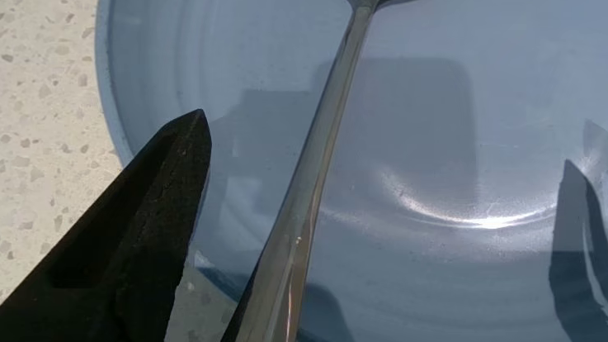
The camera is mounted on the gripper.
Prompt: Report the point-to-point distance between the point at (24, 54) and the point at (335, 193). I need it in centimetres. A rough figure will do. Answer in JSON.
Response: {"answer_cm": 11}

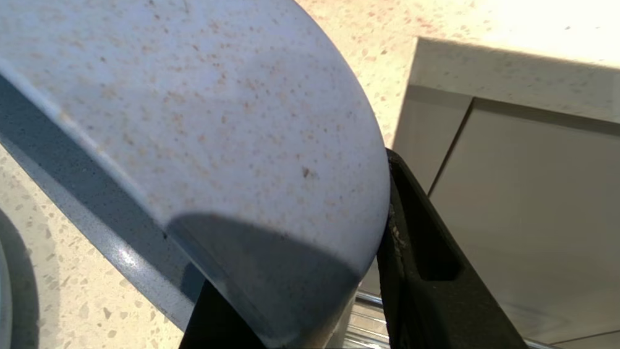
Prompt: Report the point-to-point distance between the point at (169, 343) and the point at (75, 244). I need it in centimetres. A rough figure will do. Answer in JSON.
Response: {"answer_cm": 7}

